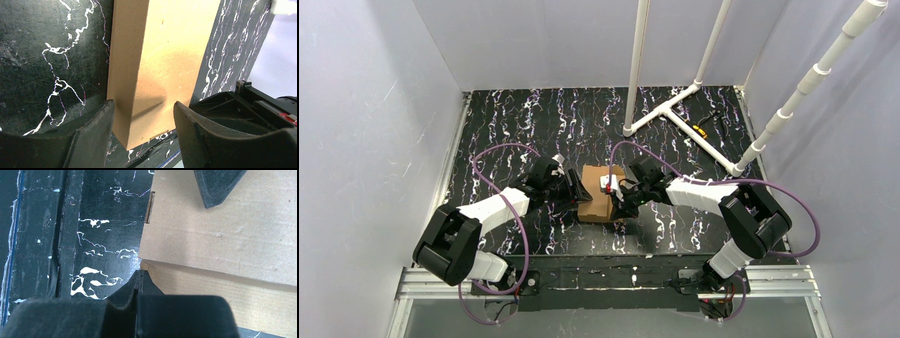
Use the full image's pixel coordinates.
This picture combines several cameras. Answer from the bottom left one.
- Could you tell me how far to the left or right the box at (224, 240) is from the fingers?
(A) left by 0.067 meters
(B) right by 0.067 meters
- (B) right by 0.067 meters
